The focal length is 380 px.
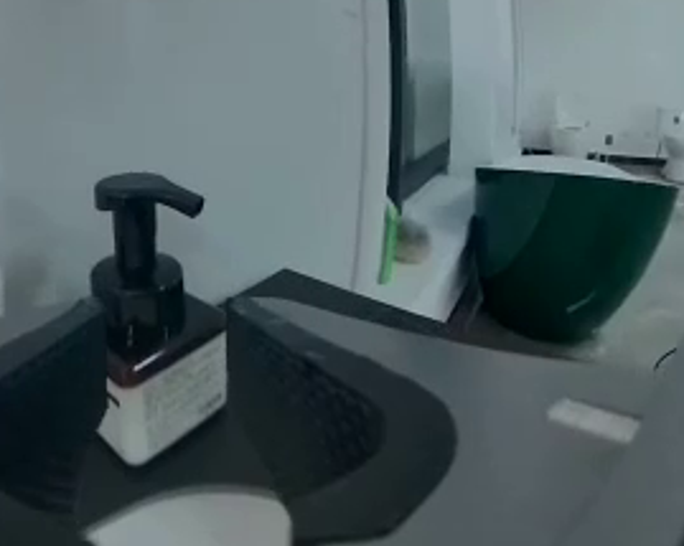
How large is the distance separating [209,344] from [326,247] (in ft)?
1.00

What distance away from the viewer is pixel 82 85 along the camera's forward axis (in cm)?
15.8

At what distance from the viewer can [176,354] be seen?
0.18 meters

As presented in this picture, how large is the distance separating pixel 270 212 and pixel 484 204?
3.818 feet

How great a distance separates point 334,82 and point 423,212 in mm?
1155

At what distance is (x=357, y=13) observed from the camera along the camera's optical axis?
422mm

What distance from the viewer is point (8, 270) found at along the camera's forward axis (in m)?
0.16

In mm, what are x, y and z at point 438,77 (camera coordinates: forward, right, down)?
(1769, 511, -869)

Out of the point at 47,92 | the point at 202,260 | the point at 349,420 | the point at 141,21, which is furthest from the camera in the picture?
the point at 202,260

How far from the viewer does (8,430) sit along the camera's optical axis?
61 millimetres

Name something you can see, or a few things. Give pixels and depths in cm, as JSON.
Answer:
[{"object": "black bottle", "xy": [161, 394], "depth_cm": 18.1}]

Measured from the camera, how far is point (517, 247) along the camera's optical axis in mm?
1395

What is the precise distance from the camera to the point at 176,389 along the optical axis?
0.625 ft

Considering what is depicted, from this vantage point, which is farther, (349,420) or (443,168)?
(443,168)

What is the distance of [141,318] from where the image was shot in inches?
6.39

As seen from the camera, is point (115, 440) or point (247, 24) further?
point (247, 24)

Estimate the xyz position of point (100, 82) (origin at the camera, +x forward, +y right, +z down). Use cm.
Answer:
(16.8, -13.1, -10.3)

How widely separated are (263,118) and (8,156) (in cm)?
21.8
